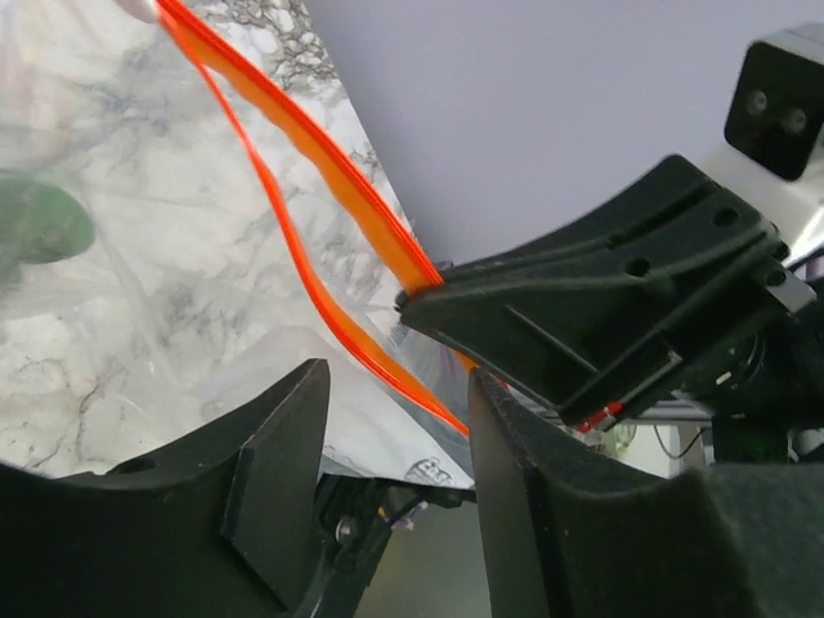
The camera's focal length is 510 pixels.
[request] How far is the bag at (196, 245) beyond where the jaws currently end, along the gripper axis? Say it as you would aloud.
[reply] nine inches
[request] Left or right: which way must the jaws travel to line up with the bag at (196, 245)?
[reply] left
